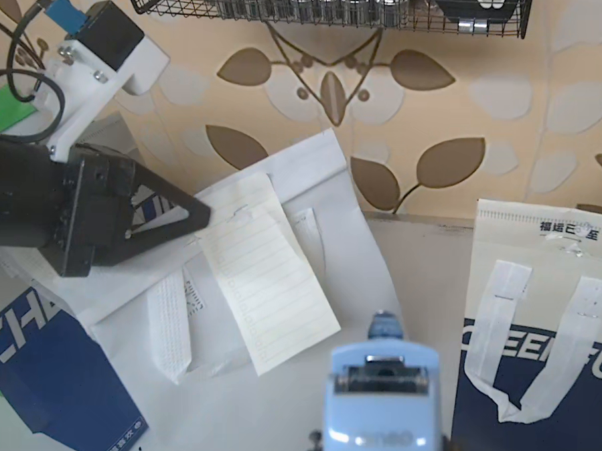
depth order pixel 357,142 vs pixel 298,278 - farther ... pixel 357,142
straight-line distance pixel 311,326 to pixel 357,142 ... 37.0cm
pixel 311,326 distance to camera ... 34.7cm
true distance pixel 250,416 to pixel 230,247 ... 13.6cm
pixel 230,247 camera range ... 35.4cm
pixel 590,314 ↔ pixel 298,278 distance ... 20.7cm
